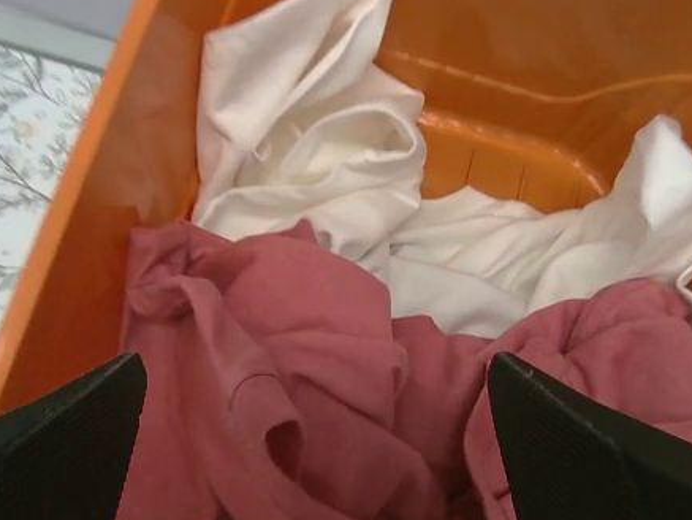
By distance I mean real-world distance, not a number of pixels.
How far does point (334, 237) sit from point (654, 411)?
0.152 meters

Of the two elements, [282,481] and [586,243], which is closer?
[282,481]

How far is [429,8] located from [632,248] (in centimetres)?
14.7

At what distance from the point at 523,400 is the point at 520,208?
0.247 meters

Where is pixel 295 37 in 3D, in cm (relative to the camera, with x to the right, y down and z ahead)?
(-2.2, -9.7, 27.6)

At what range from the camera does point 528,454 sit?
0.400 feet

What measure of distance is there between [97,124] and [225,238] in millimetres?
81

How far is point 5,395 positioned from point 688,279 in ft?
0.909

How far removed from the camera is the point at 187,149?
283 mm

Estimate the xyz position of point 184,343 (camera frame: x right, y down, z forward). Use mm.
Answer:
(-65, 33, 246)

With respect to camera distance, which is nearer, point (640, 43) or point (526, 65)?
point (640, 43)

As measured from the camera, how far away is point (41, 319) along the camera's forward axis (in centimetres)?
19.3

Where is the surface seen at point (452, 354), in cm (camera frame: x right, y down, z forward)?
(4.2, 3.7, 24.7)

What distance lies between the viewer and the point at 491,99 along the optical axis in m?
0.354

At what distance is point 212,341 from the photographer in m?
0.192

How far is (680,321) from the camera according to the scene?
0.263 metres

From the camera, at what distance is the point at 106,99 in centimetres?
20.8

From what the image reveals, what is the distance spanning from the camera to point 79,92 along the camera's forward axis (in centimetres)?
38.8

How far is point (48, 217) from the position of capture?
19.4 cm

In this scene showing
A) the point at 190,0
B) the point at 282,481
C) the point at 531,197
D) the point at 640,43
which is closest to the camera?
the point at 282,481

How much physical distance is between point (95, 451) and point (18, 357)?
87mm

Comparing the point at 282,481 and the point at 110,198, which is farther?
the point at 110,198

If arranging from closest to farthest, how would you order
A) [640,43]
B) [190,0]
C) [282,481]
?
[282,481] < [190,0] < [640,43]
